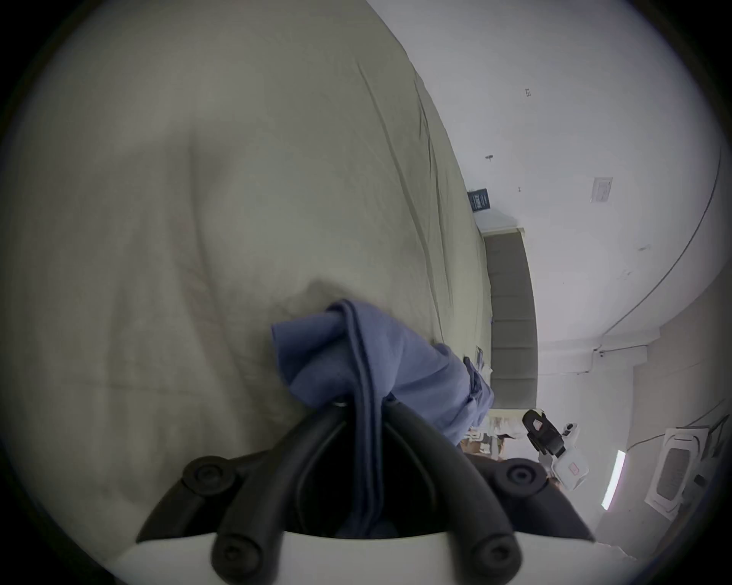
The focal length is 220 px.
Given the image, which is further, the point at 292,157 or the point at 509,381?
the point at 509,381

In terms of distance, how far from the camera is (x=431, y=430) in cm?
6.4

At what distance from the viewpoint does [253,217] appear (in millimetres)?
91

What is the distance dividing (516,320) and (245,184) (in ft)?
4.333

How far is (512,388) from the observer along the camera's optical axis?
88.6 cm

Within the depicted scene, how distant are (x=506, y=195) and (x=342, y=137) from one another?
1388mm

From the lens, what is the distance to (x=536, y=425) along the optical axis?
10.90 inches

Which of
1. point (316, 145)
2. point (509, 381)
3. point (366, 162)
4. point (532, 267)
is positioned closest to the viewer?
point (316, 145)

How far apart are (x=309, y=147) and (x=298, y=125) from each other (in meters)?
0.018

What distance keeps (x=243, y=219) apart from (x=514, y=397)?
1.258 metres

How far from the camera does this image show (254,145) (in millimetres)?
87

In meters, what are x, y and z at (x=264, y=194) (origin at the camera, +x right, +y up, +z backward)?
(-0.052, 0.051, -0.096)

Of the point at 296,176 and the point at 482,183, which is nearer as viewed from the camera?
the point at 296,176

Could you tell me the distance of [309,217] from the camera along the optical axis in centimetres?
12.2

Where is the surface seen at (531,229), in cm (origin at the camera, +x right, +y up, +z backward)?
(121.9, 47.5, -125.6)

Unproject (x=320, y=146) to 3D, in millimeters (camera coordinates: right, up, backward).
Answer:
(-32, 104, -128)

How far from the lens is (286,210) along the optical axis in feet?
0.355

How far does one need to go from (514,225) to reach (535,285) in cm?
53.6

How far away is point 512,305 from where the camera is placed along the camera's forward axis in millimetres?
1072

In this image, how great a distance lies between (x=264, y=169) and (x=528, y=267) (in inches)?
57.86

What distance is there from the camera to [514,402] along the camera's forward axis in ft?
2.770

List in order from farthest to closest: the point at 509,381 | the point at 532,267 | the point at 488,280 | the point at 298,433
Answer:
the point at 532,267 → the point at 488,280 → the point at 509,381 → the point at 298,433

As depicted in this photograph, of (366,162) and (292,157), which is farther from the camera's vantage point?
(366,162)
